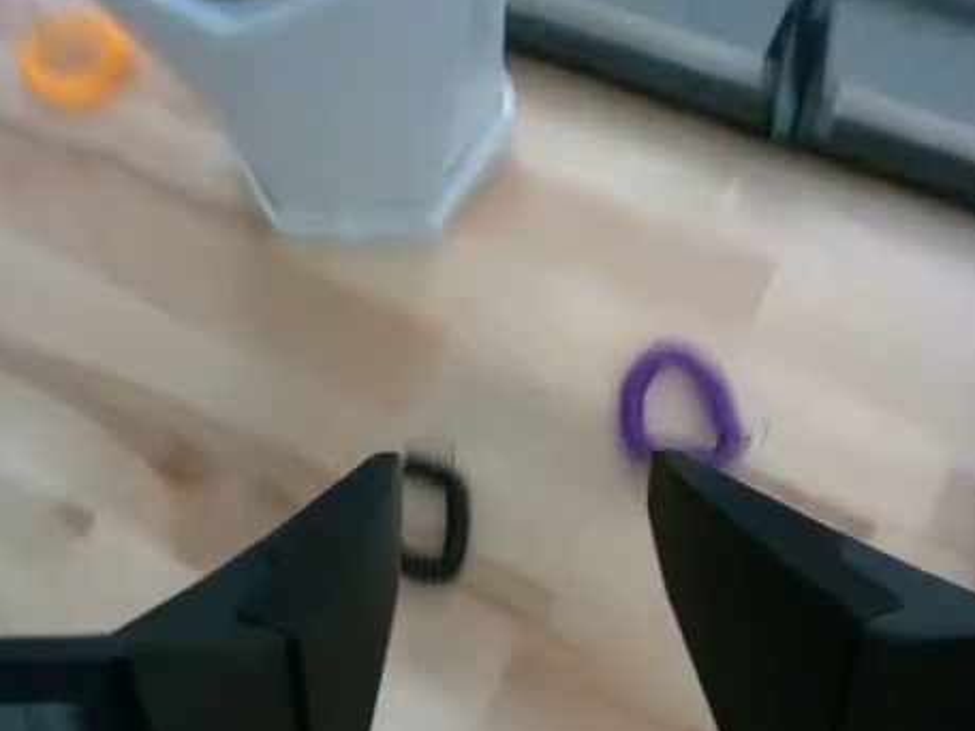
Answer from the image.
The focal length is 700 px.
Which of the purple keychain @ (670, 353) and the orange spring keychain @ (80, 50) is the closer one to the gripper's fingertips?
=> The purple keychain
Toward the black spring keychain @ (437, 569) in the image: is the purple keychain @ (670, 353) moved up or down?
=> Down
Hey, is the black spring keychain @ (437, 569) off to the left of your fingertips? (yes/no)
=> Yes
